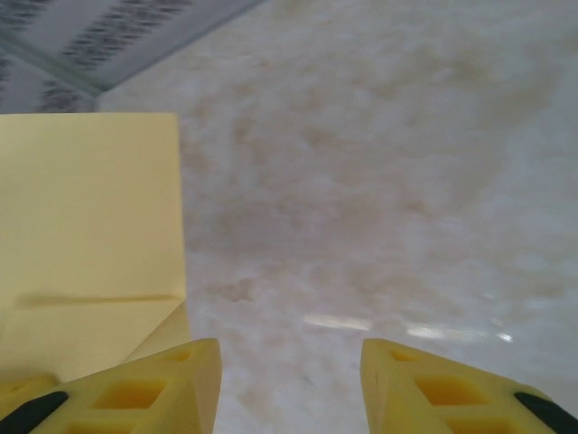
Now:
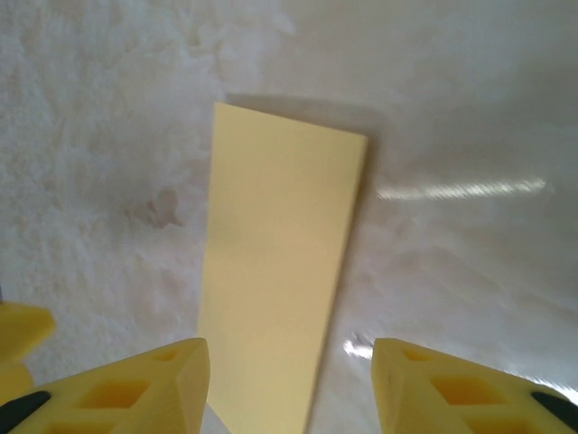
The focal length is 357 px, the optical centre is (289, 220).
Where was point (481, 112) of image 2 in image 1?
[401, 265]
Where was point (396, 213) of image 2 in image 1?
[367, 303]
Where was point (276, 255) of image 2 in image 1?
[304, 321]
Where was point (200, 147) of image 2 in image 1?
[267, 260]
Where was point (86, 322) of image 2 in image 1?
hidden
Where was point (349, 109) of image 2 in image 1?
[350, 255]
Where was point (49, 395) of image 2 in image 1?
on the gripper
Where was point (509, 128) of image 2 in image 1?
[411, 273]
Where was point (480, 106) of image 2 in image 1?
[401, 263]
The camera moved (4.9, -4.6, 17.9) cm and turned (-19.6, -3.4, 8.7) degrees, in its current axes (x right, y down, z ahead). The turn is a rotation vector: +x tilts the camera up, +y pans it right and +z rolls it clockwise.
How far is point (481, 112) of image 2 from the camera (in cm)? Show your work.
Match in image 1: (401, 265)
Lens distortion: small
With the camera's turn undone = (401, 265) rotated by (19.6, 3.4, -8.7) degrees = (424, 121)
Disparity in x = 424 - 481 = -57 px
Pixels from centre = 424 - 289 = 135 px
Depth = (focal length * move right - pixels from centre * move ahead) / disparity = (357 * 4.9 - 135 * 17.9) / (-57) = (1749.3 - 2416.5) / (-57) = -667.2 / (-57) = 11.7 cm
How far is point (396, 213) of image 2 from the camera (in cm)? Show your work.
Match in image 1: (367, 303)
Lens distortion: small
With the camera's turn undone = (367, 303) rotated by (19.6, 3.4, -8.7) degrees = (391, 166)
Disparity in y = 166 - 213 = -47 px
Pixels from centre = 166 - 220 = -54 px
Depth = (focal length * move down - pixels from centre * move ahead) / disparity = (357 * (-4.6) - (-54) * 17.9) / (-47) = (-1642.2 - (-966.6)) / (-47) = -675.6 / (-47) = 14.4 cm
